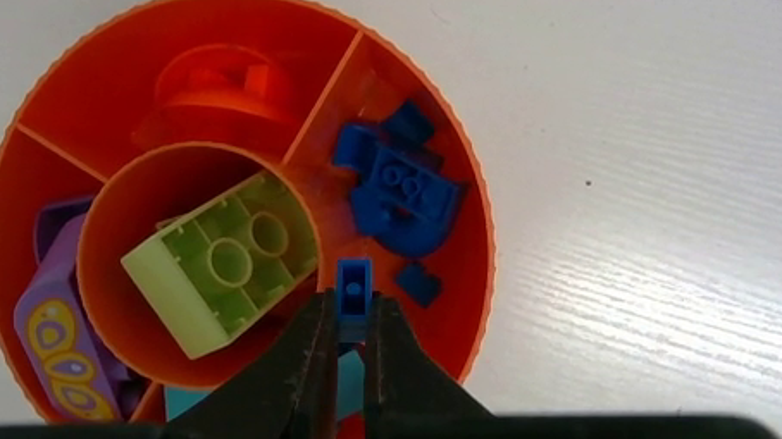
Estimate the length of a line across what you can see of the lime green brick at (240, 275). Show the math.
Physical size ≈ 3.2 cm
Edges: (193, 211), (266, 311)
Apparent size = sqrt((266 - 193)^2 + (311 - 211)^2) = 124 px
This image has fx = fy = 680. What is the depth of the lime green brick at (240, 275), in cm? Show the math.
Distance from the camera = focal length * physical size / apparent size = 680 * 3.2 / 124 = 17.5 cm
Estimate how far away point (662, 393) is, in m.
0.274
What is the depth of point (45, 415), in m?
0.197
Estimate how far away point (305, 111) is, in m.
0.221
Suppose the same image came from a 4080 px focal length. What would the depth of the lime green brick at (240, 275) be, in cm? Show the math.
Distance from the camera = focal length * physical size / apparent size = 4080 * 3.2 / 124 = 105.3 cm
